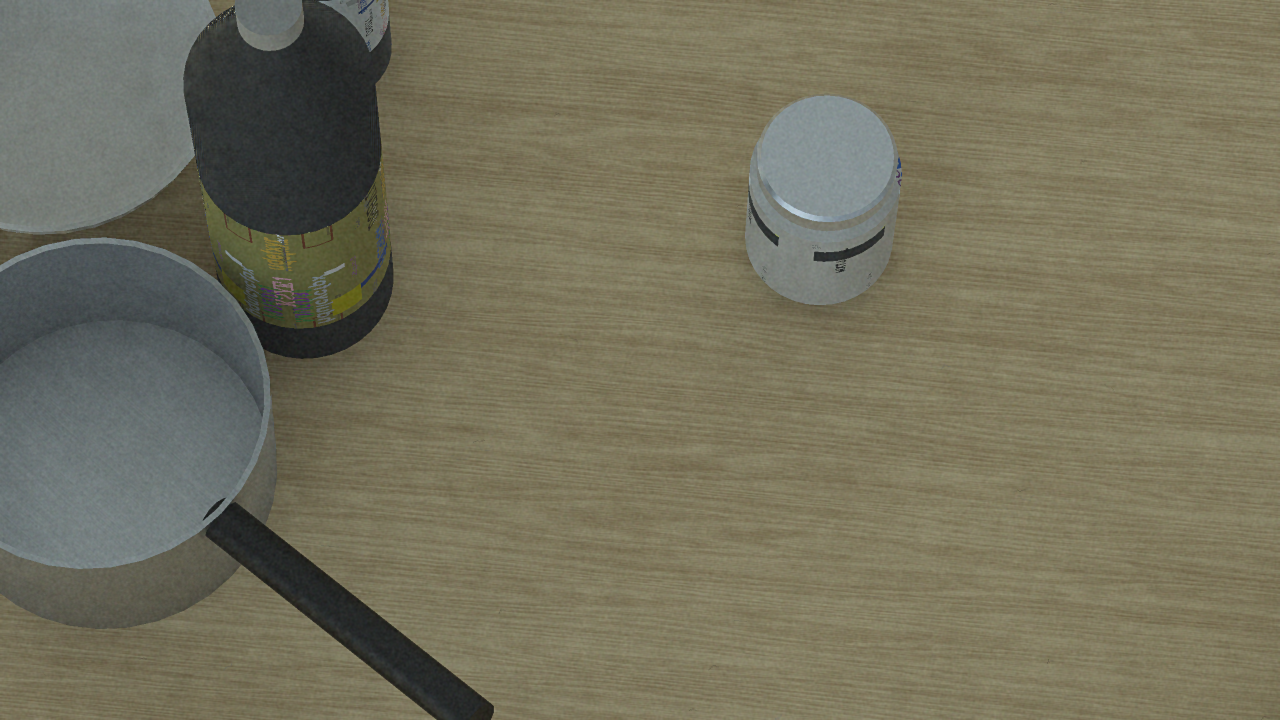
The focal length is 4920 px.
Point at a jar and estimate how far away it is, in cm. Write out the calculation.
Location: (822, 199)
Edge pixels: (748, 191), (897, 206)
Span in the image = sqrt((897 - 748)**2 + (206 - 191)**2) = 150 px
Real span ~ 7.3 cm
Distance from the camera = focal length * real span / span in the image = 4920 * 7.3 / 150 = 239.4 cm
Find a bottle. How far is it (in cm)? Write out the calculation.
Location: (292, 172)
Edge pixels: (200, 186), (383, 168)
Span in the image = sqrt((383 - 200)**2 + (186 - 168)**2) = 184 px
Real span ~ 8.6 cm
Distance from the camera = focal length * real span / span in the image = 4920 * 8.6 / 184 = 230.0 cm
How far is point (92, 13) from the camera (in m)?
2.516
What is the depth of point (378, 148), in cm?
231.5
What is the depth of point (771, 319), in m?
2.470
